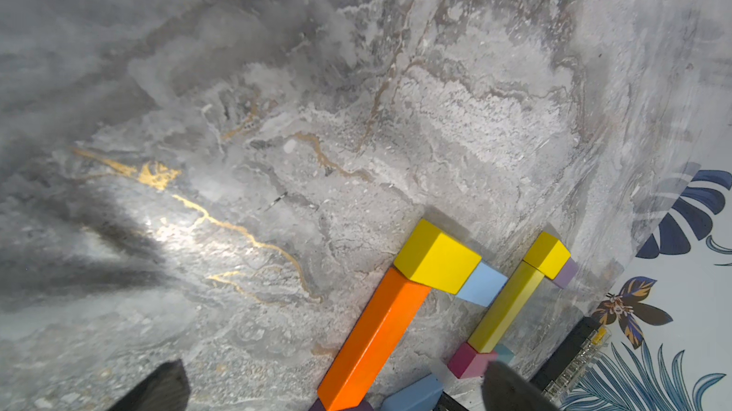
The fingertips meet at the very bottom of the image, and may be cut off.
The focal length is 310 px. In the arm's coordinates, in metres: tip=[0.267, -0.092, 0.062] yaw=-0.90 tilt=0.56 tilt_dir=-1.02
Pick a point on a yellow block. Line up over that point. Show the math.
Yellow block: at (436, 256)
Where the gripper would land: (267, 273)
Error right in the image ≈ 0.089 m
Error up in the image ≈ -0.018 m (as if seen from straight overhead; perspective puts the point's pixel above the landing spot)
Image right, in the arm's axes = (cos(yaw), sin(yaw)) = (cos(-0.90), sin(-0.90)) = (0.622, -0.783)
Image up, in the arm's axes = (-sin(yaw), cos(yaw)) = (0.783, 0.622)
Move = error right × image right + error up × image up = 0.089 × (0.622, -0.783) + (-0.018) × (0.783, 0.622) = (0.041, -0.081) m
Target = tip + move = (0.267, -0.092) + (0.041, -0.081) = (0.308, -0.173) m
Distance to move = √(0.041² + (-0.081)²) = 0.091 m
Lined up to begin with (within 0.02 m)? 0.091 ≥ 0.02, so no
